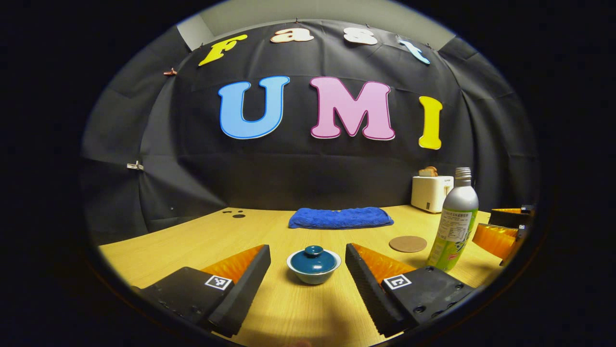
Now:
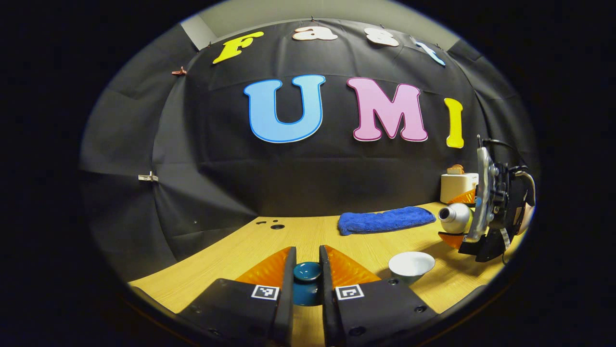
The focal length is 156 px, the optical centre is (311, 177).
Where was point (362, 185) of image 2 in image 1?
[319, 182]
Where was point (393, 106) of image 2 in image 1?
[356, 104]
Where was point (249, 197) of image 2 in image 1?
[219, 188]
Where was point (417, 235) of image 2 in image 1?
[362, 236]
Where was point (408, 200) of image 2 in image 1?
[373, 200]
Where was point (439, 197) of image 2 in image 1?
[409, 200]
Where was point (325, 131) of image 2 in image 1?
[285, 128]
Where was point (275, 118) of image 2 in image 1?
[241, 116]
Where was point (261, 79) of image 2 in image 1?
[233, 81]
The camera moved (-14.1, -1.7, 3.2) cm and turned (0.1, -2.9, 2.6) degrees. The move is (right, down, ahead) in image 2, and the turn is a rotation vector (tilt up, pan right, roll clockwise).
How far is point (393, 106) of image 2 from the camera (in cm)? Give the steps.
Match in image 1: (356, 104)
Lens distortion: too large to triangulate
Estimated depth ≈ 54.5 cm
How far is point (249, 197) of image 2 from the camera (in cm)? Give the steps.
Match in image 1: (219, 188)
Lens distortion: too large to triangulate
Estimated depth ≈ 65.1 cm
